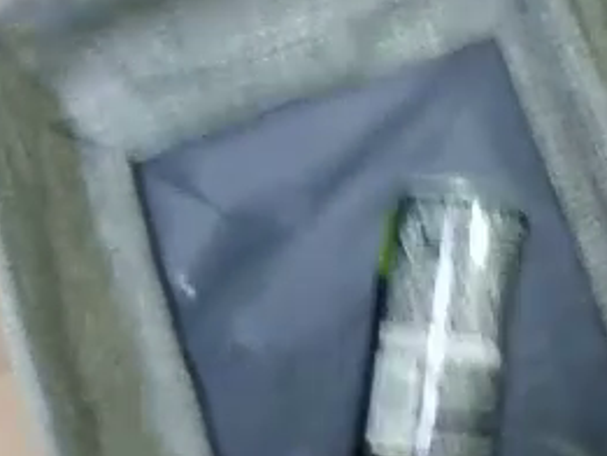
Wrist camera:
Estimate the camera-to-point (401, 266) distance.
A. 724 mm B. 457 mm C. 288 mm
C
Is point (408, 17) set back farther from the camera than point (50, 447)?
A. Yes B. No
A
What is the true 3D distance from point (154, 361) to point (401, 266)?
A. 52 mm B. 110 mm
B
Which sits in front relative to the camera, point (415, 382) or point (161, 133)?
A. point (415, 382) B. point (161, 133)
A
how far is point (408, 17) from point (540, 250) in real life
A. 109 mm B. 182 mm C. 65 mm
A
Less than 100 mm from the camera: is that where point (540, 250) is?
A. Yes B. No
B
